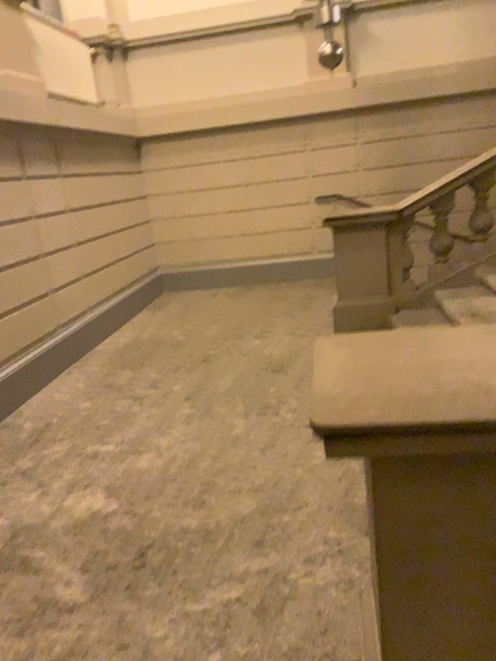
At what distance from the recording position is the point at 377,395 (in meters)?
0.95

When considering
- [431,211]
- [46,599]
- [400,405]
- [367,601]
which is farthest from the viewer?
[431,211]

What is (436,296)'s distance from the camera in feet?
14.1

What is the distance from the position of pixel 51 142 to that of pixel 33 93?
0.42 m

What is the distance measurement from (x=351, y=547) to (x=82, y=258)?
3784 mm

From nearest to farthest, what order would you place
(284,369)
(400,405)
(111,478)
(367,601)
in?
(400,405), (367,601), (111,478), (284,369)

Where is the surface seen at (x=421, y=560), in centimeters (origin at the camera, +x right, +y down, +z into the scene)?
(33, 45, 105)

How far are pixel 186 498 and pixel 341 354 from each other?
5.05ft

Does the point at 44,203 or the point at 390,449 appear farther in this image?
the point at 44,203

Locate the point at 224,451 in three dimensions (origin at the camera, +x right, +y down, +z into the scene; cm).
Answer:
(-11, 65, 279)

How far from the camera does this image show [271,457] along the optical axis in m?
2.68

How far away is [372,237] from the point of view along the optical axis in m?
4.29

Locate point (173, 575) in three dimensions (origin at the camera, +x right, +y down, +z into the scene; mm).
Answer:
(-264, 904, 1967)

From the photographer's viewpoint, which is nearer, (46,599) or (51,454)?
(46,599)

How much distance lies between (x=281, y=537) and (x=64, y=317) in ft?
10.3

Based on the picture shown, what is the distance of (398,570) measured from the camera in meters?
1.06

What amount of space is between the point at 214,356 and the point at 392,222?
1.74m

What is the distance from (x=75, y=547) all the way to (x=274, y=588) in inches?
33.4

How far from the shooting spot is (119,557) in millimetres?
2100

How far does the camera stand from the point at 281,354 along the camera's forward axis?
4.10 m

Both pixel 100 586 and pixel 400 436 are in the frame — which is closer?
pixel 400 436

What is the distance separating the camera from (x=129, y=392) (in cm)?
374

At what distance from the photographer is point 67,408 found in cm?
362
